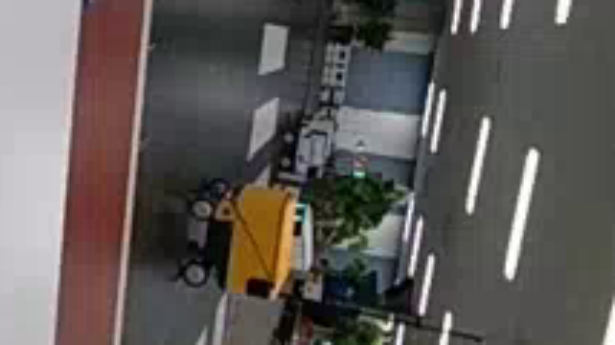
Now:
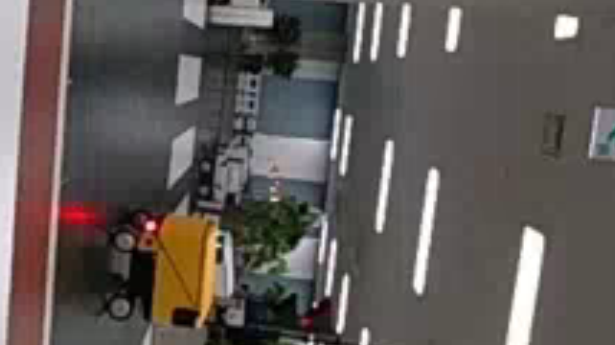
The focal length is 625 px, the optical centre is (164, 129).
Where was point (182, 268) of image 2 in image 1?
[259, 240]
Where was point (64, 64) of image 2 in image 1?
[145, 31]
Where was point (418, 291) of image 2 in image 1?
[508, 278]
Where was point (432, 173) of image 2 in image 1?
[531, 155]
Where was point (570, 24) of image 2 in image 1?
out of view
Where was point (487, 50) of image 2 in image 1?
[604, 22]
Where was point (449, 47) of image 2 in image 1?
[560, 19]
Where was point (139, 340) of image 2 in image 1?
[213, 307]
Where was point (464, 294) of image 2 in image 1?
[559, 284]
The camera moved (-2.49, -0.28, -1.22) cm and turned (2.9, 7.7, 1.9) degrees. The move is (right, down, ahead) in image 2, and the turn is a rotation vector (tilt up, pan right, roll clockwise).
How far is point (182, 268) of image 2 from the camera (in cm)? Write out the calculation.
Match in image 1: (259, 240)
Lens distortion: small
Corrected for the turn = (259, 240) rotated by (-2.9, -7.7, -1.9) degrees = (179, 270)
Disparity in x = 179 - 182 = -3 px, too small to triangulate
Depth ≈ 435.0 cm
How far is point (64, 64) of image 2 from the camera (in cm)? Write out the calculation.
Match in image 1: (145, 31)
Lens distortion: small
Corrected for the turn = (145, 31) rotated by (-2.9, -7.7, -1.9) degrees = (58, 64)
Disparity in x = 58 - 64 = -6 px, too small to triangulate
Depth ≈ 322.1 cm
